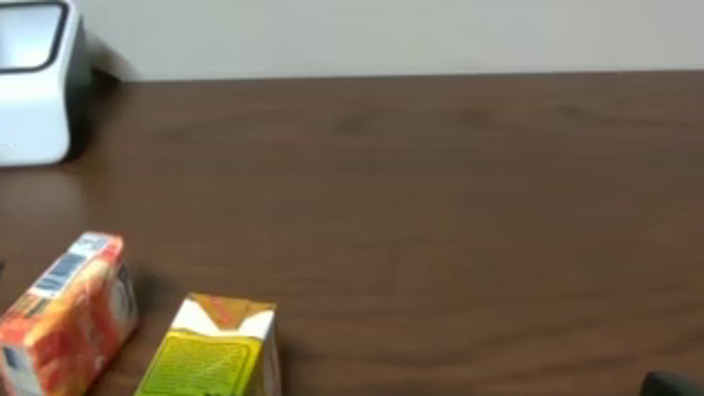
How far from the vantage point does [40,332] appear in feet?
0.890

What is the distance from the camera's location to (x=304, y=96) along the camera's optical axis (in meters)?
0.579

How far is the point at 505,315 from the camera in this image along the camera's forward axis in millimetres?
363

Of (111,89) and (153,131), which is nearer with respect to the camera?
(153,131)

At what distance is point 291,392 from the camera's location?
1.040 feet

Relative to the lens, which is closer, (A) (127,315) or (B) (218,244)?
(A) (127,315)

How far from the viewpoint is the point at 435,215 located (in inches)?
17.17

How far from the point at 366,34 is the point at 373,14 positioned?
0.057 feet

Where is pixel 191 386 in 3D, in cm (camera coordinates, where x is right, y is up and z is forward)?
(-5.5, -6.4, 24.2)

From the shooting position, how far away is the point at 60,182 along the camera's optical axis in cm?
46.4

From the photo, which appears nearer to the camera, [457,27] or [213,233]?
[213,233]

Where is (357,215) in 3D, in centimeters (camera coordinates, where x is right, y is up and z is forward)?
(0.2, -1.0, 43.5)

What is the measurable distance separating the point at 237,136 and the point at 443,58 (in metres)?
0.189

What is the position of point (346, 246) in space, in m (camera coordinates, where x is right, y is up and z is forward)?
(-0.005, -0.027, 0.409)

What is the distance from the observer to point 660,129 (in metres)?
0.526

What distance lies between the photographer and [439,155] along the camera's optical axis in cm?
49.6

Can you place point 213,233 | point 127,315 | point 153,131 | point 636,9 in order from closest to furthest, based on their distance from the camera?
1. point 127,315
2. point 213,233
3. point 153,131
4. point 636,9

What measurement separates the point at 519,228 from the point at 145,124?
287 mm

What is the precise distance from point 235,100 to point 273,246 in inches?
7.91

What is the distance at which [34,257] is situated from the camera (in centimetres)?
39.4

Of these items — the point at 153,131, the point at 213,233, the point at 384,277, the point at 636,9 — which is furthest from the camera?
the point at 636,9

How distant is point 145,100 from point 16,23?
118 mm

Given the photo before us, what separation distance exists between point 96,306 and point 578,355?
21.7 cm
